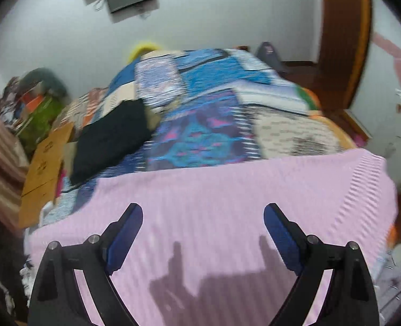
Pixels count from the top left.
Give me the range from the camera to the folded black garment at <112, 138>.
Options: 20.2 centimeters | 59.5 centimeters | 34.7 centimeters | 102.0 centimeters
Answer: 34.7 centimeters
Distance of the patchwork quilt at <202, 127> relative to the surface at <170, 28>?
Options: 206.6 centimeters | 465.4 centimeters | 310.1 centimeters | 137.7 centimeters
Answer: 137.7 centimeters
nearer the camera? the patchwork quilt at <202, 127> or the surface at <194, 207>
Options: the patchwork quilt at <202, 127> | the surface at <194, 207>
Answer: the surface at <194, 207>
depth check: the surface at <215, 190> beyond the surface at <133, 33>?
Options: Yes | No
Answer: No
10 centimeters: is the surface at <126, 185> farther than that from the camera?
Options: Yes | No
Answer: Yes
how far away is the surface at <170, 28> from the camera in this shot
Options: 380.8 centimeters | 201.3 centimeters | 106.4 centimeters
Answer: 106.4 centimeters
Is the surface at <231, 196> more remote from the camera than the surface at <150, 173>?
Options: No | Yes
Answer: No
